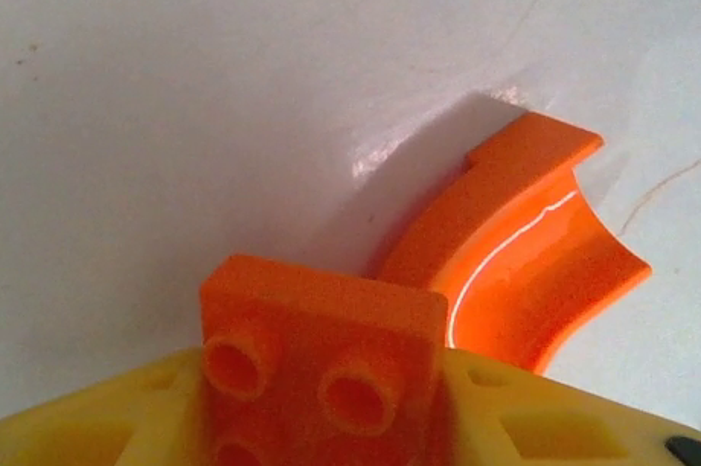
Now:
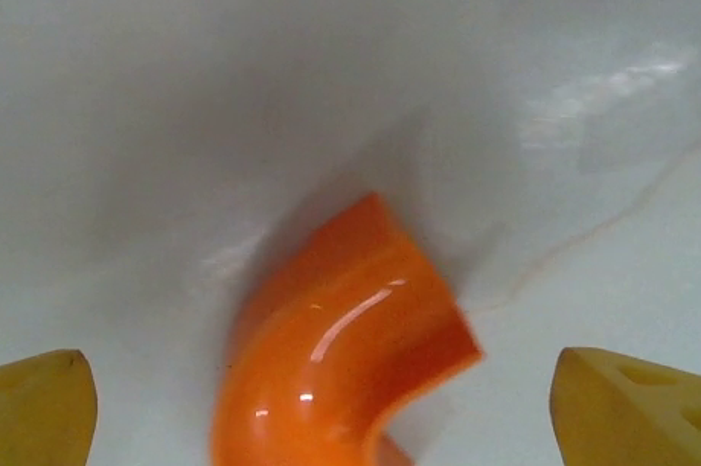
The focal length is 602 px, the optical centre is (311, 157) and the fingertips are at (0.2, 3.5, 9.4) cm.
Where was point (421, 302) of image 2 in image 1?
[579, 224]
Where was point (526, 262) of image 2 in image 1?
[643, 192]
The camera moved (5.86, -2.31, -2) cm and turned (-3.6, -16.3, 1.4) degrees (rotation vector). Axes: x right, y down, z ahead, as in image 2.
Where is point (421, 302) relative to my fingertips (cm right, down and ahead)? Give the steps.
Match in image 1: (579, 224)
Lens distortion: small
Without the rotation = (579, 224) rotated by (3.6, 16.3, -1.4) degrees = (821, 185)
Disparity in x = 821 - 421 = 400 px
Pixels from centre = 821 - 311 = 510 px
Depth = (focal length * move right - pixels from centre * move ahead) / disparity = (602 * 5.86 - 510 * (-2)) / 400 = (3527.72 - (-1020)) / 400 = 4547.72 / 400 = 11.4 cm
Right of the camera = (x - centre x) * depth / focal length = (421 - 311) * 11.4 / 602 = 2.1 cm
Down from the camera = (y - centre y) * depth / focal length = (302 - 157) * 11.4 / 602 = 2.7 cm
From the fingertips = (right, down, depth) - fingertips = (2.1, 2.7, 11.4) - (0.2, 3.5, 9.4) = (1.9, -0.8, 2.0) cm
Between the fingers? no
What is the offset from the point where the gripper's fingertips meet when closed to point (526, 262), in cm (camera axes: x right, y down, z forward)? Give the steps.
Match in image 1: (643, 192)
Lens distortion: small
Without the rotation = (643, 192) rotated by (3.6, 16.3, -1.4) degrees = (916, 145)
Disparity in x = 916 - 526 = 390 px
Pixels from centre = 916 - 311 = 605 px
Depth = (focal length * move right - pixels from centre * move ahead) / disparity = (602 * 5.86 - 605 * (-2)) / 390 = (3527.72 - (-1210)) / 390 = 4737.72 / 390 = 12.1 cm
Right of the camera = (x - centre x) * depth / focal length = (526 - 311) * 12.1 / 602 = 4.3 cm
Down from the camera = (y - centre y) * depth / focal length = (262 - 157) * 12.1 / 602 = 2.1 cm
From the fingertips = (right, down, depth) - fingertips = (4.3, 2.1, 12.1) - (0.2, 3.5, 9.4) = (4.1, -1.4, 2.7) cm
Between the fingers? no
